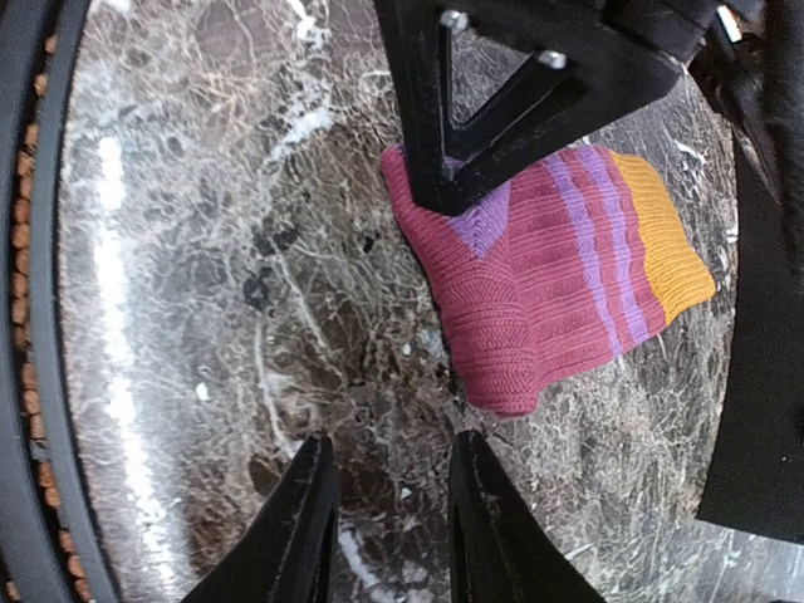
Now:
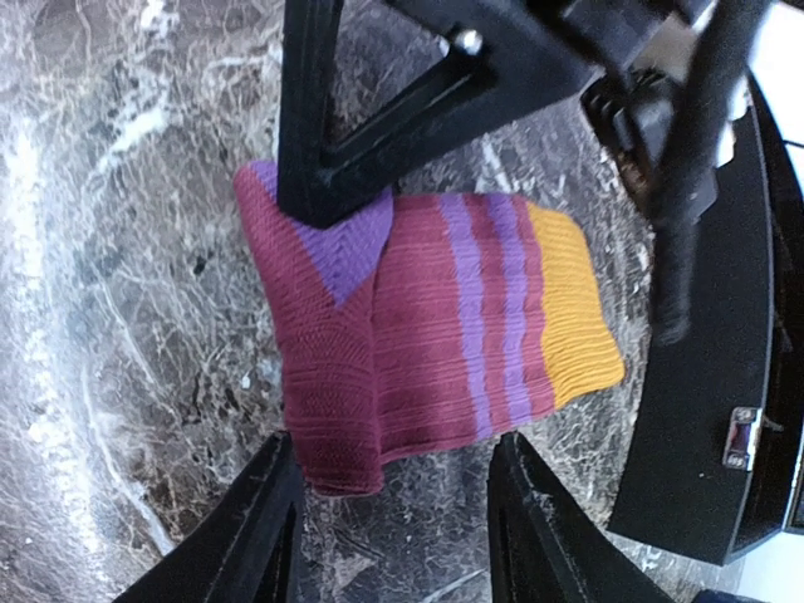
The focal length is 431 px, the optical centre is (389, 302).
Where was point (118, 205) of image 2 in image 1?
[293, 188]
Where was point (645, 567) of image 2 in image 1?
[724, 564]
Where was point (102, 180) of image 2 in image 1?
[277, 166]
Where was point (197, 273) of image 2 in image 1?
[366, 251]
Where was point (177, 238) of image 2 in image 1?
[348, 219]
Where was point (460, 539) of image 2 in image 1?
[575, 510]
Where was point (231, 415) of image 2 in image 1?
[393, 379]
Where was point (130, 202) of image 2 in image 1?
[304, 187]
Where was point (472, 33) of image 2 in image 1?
moved
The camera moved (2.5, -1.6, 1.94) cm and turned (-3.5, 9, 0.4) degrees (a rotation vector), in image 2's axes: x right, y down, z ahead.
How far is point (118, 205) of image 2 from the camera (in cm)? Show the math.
Same point in image 1: (293, 188)
Lens distortion: too large to triangulate
Estimated depth ≈ 10.1 cm
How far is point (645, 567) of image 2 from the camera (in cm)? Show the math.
Same point in image 1: (724, 564)
Lens distortion: too large to triangulate
Estimated depth ≈ 23.0 cm
